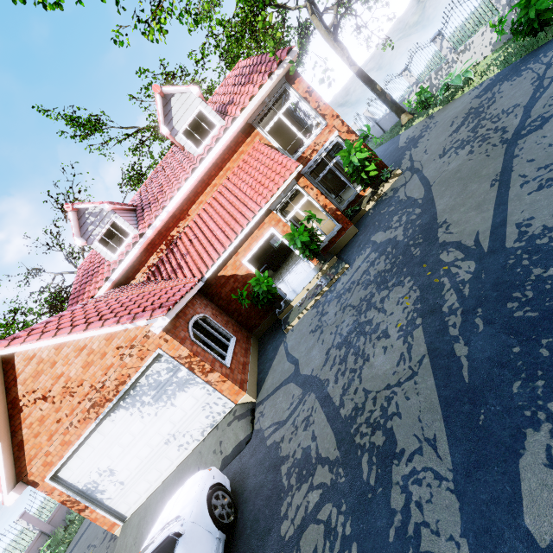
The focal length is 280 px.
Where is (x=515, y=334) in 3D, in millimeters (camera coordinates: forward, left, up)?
(3176, -2744, -670)

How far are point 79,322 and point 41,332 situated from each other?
98 cm

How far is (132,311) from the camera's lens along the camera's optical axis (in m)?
7.25

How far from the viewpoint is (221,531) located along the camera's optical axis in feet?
14.8

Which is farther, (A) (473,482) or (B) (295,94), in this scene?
(B) (295,94)

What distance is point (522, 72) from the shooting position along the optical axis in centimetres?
847

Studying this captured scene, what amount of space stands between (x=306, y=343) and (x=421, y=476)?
15.0ft

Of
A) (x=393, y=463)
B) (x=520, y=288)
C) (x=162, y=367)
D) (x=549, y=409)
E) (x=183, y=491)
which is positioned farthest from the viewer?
(x=162, y=367)

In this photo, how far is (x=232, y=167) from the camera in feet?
39.0

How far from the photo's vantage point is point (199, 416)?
300 inches

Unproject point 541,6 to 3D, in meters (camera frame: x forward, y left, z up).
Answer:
(7.98, -7.64, 7.79)

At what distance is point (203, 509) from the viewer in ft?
14.8

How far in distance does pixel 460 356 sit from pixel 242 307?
8.32 meters

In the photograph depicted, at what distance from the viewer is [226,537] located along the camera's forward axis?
4.69m

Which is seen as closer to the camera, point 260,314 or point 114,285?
point 260,314

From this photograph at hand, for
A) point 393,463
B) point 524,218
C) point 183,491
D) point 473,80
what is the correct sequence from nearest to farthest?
point 393,463 → point 524,218 → point 183,491 → point 473,80

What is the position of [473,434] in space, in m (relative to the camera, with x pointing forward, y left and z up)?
(2.83, -2.01, -1.61)

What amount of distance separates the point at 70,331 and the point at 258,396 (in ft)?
16.3

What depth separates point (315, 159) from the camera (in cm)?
1195

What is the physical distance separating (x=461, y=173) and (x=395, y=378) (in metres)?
5.86

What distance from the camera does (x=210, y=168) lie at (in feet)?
38.9

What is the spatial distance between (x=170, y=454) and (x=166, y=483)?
0.73 m

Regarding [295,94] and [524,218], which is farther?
[295,94]
